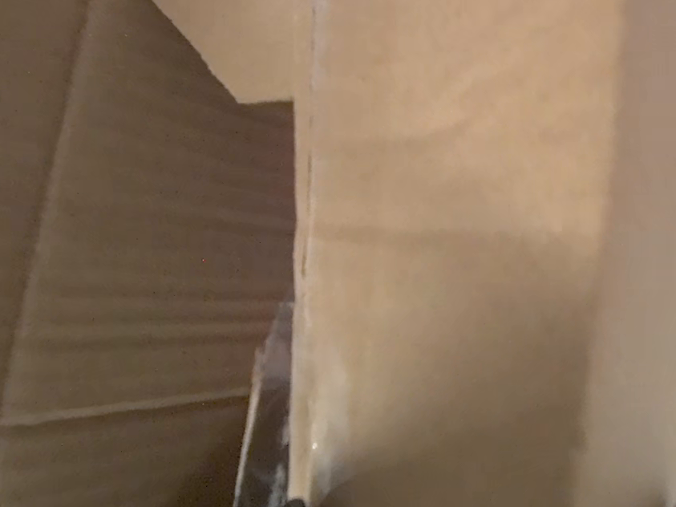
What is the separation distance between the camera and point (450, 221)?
7.7cm

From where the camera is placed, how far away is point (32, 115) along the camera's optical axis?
0.142 m

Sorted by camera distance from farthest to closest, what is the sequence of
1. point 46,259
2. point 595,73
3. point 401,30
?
point 46,259 > point 401,30 > point 595,73

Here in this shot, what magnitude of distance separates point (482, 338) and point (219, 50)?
83 mm

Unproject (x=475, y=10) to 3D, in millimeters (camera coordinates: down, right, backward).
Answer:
(-31, 19, -70)

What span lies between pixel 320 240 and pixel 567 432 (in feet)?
0.163

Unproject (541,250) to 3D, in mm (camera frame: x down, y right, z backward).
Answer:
(0, 27, -68)

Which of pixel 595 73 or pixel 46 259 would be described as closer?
pixel 595 73

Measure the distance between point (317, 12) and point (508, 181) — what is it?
0.046 meters

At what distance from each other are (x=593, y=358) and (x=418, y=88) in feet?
0.143

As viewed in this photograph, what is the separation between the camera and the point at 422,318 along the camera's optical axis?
3.25 inches

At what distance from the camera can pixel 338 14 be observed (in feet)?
0.295

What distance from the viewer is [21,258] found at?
14.7 centimetres

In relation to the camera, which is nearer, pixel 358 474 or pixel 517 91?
pixel 517 91

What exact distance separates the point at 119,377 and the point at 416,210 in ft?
0.379

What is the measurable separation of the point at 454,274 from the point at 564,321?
17 mm

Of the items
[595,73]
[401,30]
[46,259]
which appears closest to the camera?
[595,73]

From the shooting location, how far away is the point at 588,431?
0.218 ft

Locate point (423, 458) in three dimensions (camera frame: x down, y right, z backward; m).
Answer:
(0.029, 0.014, -0.084)

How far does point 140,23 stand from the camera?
0.149 m

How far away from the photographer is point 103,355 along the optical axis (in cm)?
16.4

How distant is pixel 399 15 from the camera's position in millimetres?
80
